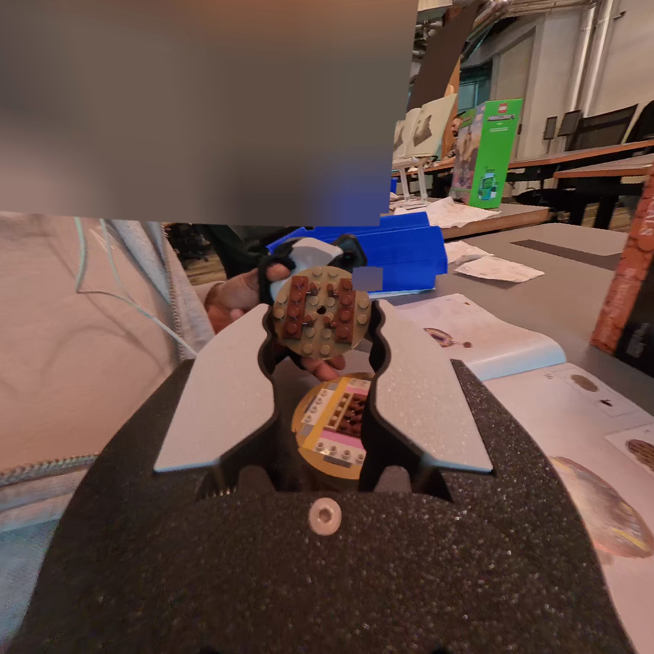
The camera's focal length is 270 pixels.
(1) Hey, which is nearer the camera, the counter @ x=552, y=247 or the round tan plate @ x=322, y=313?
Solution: The round tan plate.
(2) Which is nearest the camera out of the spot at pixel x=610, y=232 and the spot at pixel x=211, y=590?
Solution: The spot at pixel x=211, y=590.
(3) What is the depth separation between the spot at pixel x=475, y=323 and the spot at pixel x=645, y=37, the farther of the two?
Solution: 312.1 centimeters.
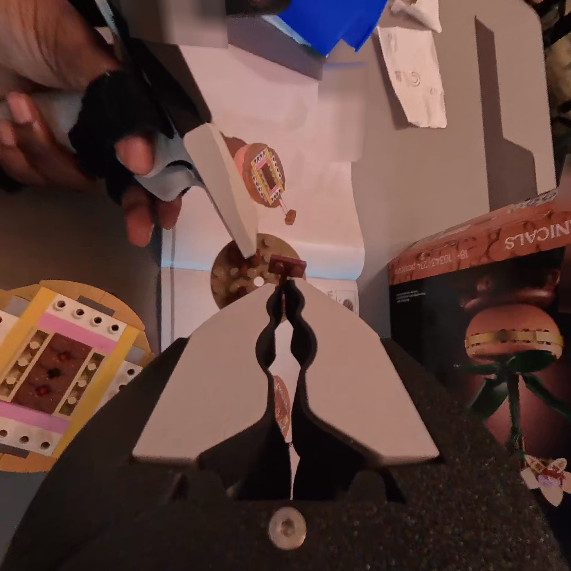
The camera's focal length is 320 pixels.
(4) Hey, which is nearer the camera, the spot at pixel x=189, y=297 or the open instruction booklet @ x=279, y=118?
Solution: The spot at pixel x=189, y=297.
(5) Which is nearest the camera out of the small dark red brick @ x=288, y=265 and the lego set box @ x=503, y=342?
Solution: The small dark red brick.
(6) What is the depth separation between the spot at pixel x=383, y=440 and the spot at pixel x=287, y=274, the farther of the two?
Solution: 8.9 centimeters.
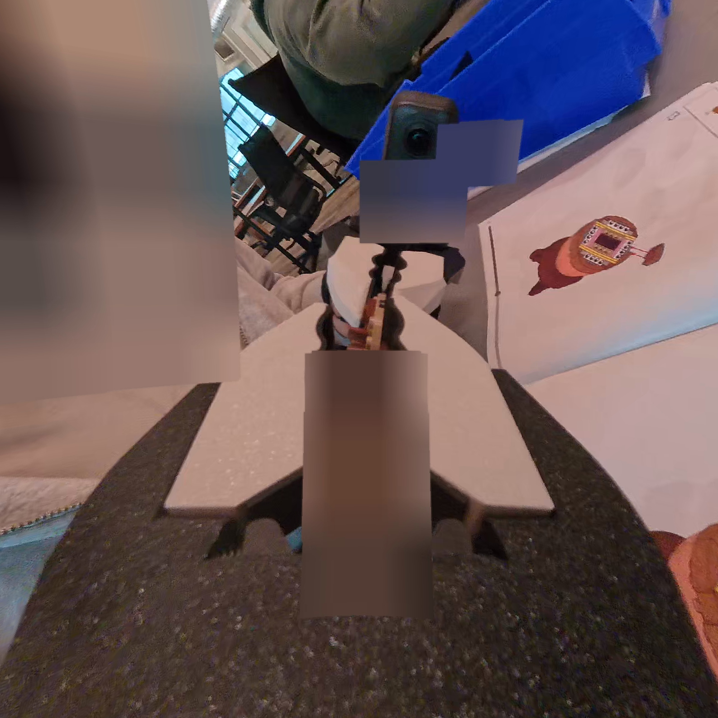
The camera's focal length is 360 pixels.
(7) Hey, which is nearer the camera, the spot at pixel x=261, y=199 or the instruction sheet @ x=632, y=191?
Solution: The instruction sheet @ x=632, y=191.
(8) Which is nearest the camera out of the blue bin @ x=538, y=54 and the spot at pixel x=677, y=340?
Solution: The spot at pixel x=677, y=340.
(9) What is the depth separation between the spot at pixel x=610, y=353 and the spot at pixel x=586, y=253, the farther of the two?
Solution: 4.4 centimeters.
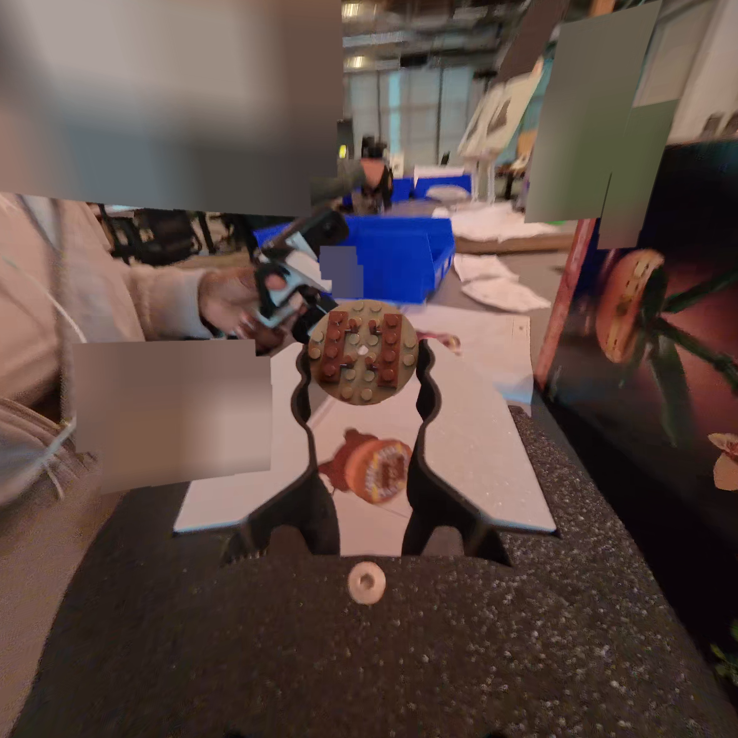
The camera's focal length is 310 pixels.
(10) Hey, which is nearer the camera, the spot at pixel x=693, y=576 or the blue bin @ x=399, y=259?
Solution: The spot at pixel x=693, y=576.
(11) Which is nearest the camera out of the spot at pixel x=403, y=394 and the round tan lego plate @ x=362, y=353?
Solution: The round tan lego plate @ x=362, y=353.
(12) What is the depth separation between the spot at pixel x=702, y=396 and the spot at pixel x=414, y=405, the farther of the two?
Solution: 15.3 centimeters.
